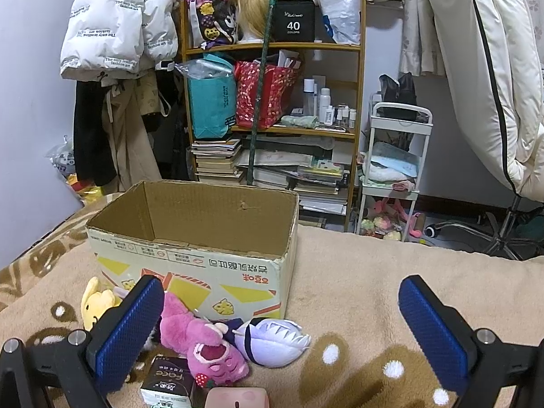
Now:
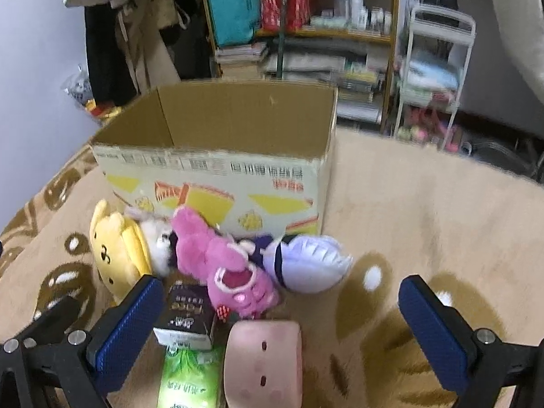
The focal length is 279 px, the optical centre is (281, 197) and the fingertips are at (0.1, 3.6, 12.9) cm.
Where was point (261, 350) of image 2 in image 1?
out of view
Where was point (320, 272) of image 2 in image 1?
[284, 348]
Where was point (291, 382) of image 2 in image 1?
out of view
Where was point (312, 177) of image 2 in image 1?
[274, 273]
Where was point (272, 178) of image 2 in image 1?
[242, 272]
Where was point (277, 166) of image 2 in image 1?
[246, 263]
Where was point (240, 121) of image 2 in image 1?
[215, 220]
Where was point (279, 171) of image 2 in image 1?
[248, 267]
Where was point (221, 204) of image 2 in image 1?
[199, 291]
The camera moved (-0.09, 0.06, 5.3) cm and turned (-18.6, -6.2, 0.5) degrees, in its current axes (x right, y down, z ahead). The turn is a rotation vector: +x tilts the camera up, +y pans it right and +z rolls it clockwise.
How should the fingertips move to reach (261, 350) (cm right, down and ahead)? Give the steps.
Match in image 1: out of view, so can't triangulate
Depth by eye ≈ 17.3 cm
Right of the camera ≈ -1.4 cm
Down from the camera ≈ 10.7 cm
From the fingertips = (right, down, depth) − fingertips = (-1.4, 10.7, 17.3) − (0.1, 3.6, 12.9) = (-1.5, 7.1, 4.4) cm
Between the fingers? no
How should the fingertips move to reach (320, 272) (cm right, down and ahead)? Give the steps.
Match in image 1: (284, 348)
Lens distortion: too large to triangulate
Depth by eye ≈ 20.6 cm
Right of the camera ≈ 3.0 cm
Down from the camera ≈ 5.8 cm
From the fingertips = (right, down, depth) − fingertips = (3.0, 5.8, 20.6) − (0.1, 3.6, 12.9) = (2.9, 2.2, 7.7) cm
Between the fingers? no
